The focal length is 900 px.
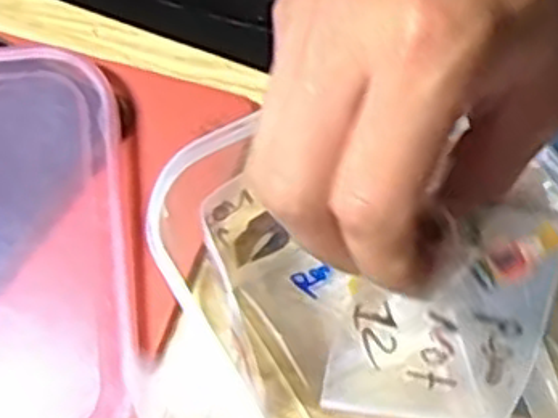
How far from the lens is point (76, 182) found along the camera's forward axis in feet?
1.126

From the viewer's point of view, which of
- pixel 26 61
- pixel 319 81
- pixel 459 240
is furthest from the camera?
pixel 26 61

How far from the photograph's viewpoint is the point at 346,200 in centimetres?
23.1

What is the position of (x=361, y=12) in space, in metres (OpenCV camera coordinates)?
(0.021, -0.050, 0.229)

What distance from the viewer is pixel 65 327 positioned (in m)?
0.321

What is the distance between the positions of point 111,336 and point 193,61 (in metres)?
0.135

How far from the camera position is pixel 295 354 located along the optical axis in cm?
33.0

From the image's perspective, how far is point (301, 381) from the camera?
1.074ft

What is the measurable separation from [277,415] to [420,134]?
0.460 feet

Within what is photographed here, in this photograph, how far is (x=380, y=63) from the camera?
22.4cm

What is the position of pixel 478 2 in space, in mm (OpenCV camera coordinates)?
(48, -50, 222)

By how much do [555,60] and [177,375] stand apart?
0.174m

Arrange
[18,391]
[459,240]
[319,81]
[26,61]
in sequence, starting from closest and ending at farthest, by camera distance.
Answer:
[319,81] < [459,240] < [18,391] < [26,61]

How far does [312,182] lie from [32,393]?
13.7 cm

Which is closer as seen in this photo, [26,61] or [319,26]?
[319,26]

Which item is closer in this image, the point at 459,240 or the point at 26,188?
the point at 459,240

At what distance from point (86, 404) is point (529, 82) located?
0.180 metres

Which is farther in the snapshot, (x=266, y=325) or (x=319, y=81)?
(x=266, y=325)

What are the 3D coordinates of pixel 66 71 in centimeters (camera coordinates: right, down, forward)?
(-8.5, -5.5, 36.1)

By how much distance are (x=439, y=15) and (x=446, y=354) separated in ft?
0.351

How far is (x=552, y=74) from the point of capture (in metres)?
0.251

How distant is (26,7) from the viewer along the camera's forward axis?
1.344 ft

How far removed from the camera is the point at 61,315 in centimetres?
32.2
